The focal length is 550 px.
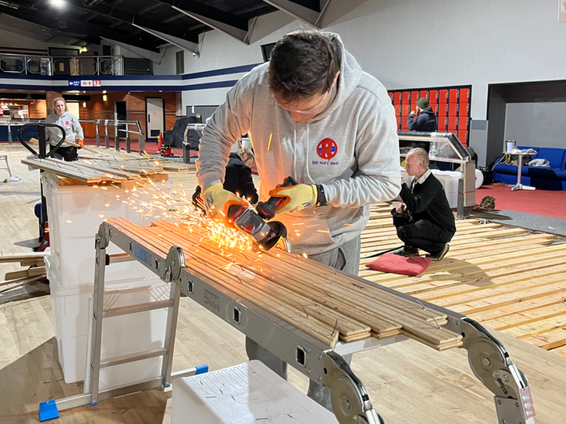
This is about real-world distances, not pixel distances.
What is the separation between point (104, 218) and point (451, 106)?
10.4m

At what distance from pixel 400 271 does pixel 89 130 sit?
25.9m

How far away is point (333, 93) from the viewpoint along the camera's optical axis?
1.74 metres

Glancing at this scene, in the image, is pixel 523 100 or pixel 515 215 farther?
pixel 523 100

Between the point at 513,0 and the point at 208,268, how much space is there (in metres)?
10.5

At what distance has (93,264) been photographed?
9.14ft

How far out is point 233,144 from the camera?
7.33 ft

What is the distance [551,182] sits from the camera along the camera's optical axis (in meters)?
10.1

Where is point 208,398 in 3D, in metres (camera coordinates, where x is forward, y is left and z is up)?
(1.56, 0.21, -0.53)

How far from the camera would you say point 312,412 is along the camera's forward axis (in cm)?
148

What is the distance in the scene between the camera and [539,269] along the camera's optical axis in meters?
4.68

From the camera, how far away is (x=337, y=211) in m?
1.95

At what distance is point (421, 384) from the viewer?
2.71 metres

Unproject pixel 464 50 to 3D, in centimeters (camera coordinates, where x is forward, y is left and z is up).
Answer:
(1134, -373, 332)

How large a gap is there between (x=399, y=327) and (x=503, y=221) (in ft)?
20.1

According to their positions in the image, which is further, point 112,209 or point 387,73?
point 387,73

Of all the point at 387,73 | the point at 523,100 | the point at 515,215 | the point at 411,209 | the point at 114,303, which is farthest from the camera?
the point at 387,73

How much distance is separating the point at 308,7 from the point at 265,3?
293cm

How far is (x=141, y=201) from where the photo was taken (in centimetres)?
298

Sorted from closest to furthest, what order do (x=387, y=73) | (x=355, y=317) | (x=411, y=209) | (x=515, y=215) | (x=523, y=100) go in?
(x=355, y=317) → (x=411, y=209) → (x=515, y=215) → (x=523, y=100) → (x=387, y=73)

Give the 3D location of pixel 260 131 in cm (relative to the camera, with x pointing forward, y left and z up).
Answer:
(198, 8, 29)

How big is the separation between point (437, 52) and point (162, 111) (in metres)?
17.8

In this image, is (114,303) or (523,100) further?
(523,100)
